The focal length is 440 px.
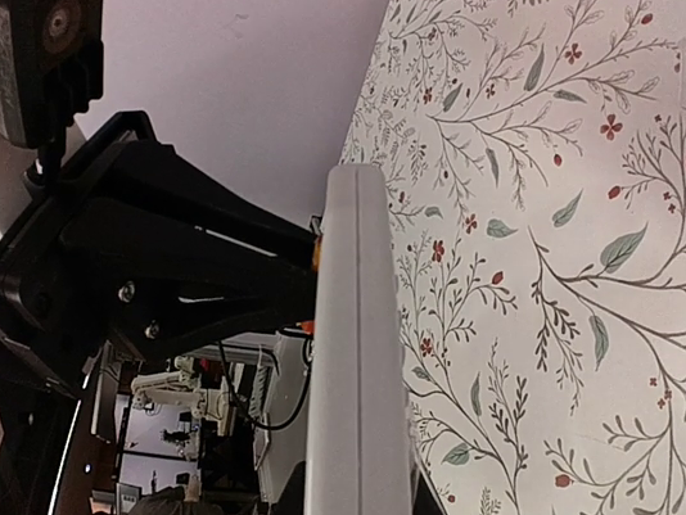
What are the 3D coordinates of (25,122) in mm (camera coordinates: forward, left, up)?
(87, 80, 34)

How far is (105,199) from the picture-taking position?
120 mm

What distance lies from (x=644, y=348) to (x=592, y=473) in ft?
0.214

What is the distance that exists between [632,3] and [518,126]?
11.5cm

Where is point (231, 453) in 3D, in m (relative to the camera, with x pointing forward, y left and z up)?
(3.612, 1.006, -1.772)

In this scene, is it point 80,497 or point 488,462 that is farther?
point 80,497

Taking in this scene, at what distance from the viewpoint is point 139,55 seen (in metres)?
0.569

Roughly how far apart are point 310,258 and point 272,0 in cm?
58.8

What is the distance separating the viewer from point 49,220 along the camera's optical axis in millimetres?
113

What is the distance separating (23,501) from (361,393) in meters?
5.050

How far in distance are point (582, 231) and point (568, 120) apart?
2.73 inches

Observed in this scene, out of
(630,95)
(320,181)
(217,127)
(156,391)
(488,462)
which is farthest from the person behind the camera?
(156,391)

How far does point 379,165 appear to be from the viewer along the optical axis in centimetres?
50.1

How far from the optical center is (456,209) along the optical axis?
12.97 inches

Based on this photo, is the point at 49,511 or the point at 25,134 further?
the point at 49,511

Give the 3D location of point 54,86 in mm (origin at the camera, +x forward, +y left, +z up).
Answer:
(92, 76, 44)

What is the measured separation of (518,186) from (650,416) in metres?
0.163

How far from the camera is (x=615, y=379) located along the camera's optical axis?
171 millimetres

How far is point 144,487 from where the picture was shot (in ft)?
10.160

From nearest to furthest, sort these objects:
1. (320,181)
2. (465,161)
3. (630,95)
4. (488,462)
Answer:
(630,95), (488,462), (465,161), (320,181)

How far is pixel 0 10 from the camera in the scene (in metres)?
0.064

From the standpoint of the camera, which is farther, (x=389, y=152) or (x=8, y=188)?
(x=389, y=152)

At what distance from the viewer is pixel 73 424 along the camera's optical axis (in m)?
4.025
